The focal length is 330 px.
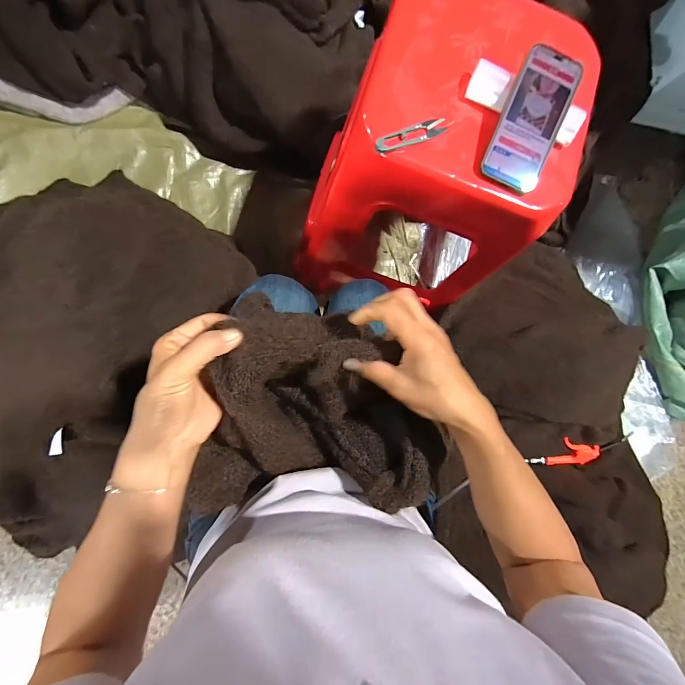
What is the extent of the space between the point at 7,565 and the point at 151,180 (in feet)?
3.141

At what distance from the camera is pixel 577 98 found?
1.536 ft

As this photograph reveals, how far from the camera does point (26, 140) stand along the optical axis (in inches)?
30.59

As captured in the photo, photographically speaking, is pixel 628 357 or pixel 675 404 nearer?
pixel 628 357

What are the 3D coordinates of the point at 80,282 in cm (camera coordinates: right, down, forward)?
(-33.4, -7.7, 41.9)

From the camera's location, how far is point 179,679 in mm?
175

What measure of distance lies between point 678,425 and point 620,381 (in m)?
0.590

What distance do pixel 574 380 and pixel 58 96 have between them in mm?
1340

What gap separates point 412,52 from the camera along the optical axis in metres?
0.422

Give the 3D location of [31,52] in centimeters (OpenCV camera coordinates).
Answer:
(-68.7, -64.2, 72.7)

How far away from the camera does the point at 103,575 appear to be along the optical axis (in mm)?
262

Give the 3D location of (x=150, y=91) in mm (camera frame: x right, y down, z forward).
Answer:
(-480, -626, 821)

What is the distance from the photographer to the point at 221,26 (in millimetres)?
649

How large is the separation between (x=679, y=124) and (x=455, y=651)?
150.7cm

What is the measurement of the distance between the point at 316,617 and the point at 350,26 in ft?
3.220

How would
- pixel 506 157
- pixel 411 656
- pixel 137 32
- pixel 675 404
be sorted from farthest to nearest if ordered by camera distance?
pixel 675 404 > pixel 137 32 > pixel 506 157 > pixel 411 656

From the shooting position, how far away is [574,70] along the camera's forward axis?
1.330 feet

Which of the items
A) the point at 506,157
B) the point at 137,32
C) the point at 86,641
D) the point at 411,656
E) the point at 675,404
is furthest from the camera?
the point at 675,404

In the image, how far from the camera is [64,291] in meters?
0.410

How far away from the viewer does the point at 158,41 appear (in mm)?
712

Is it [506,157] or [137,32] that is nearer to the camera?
[506,157]

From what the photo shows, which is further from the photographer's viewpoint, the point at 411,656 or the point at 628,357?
the point at 628,357

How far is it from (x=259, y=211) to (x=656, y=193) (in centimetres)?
135.0
